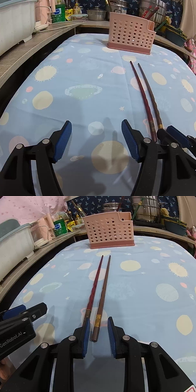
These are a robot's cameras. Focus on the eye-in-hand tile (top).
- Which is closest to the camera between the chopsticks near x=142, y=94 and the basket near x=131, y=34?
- Closer: the chopsticks
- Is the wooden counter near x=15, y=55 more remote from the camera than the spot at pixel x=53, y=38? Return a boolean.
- false
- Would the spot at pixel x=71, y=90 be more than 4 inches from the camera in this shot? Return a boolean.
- true
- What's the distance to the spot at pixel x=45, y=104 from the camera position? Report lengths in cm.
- 17.1 centimeters, roughly.
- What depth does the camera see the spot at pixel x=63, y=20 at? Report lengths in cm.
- The depth is 55.1 centimeters.
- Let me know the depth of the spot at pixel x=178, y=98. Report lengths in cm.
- Maybe 19.7 centimeters.
